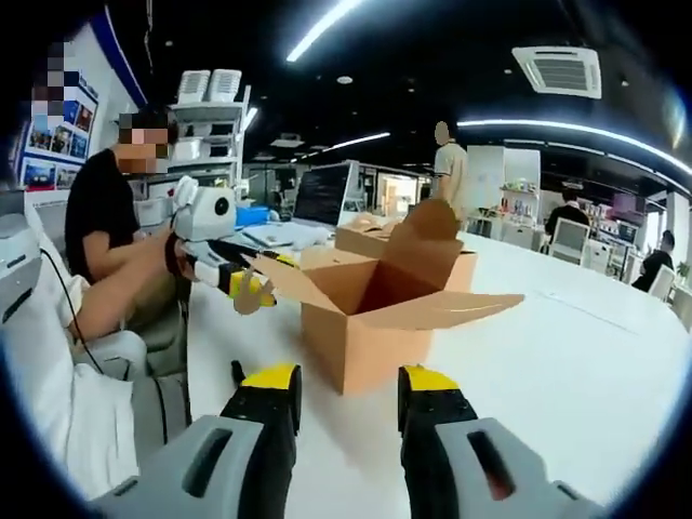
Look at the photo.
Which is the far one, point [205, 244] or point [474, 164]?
point [474, 164]

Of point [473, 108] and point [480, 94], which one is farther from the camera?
point [473, 108]

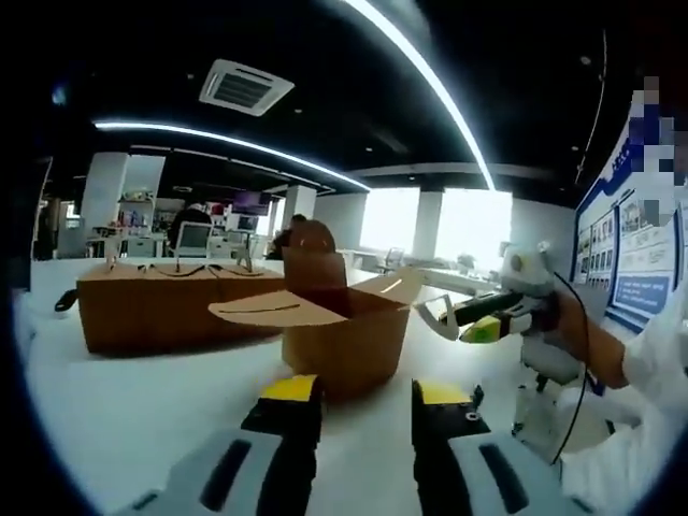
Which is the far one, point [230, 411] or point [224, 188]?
point [224, 188]

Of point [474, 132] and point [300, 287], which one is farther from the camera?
point [474, 132]

